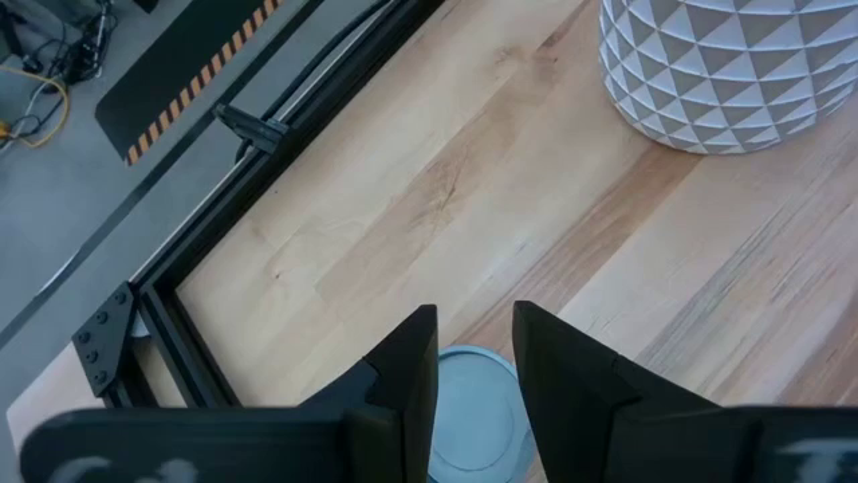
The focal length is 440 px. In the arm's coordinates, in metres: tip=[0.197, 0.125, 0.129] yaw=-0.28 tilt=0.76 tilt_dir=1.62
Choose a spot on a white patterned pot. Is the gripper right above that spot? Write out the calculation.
White patterned pot: at (728, 71)
Where the gripper would land: (532, 371)
Gap right in the picture: about 0.098 m
Gap up in the picture: about 0.109 m
Picture right, in the arm's axes = (cos(yaw), sin(yaw)) = (cos(-0.28), sin(-0.28)) = (0.961, -0.276)
Picture up, in the arm's axes = (-sin(yaw), cos(yaw)) = (0.276, 0.961)
Move = gap right * picture right + gap up * picture up = 0.098 * (0.961, -0.276) + 0.109 * (0.276, 0.961) = (0.124, 0.078) m
New position = tip + move = (0.197, 0.125) + (0.124, 0.078) = (0.321, 0.203) m
Distance to move = sqrt(0.124^2 + 0.078^2) = 0.146 m
Lined up (within 0.02 m)? 0.146 >= 0.02, so no
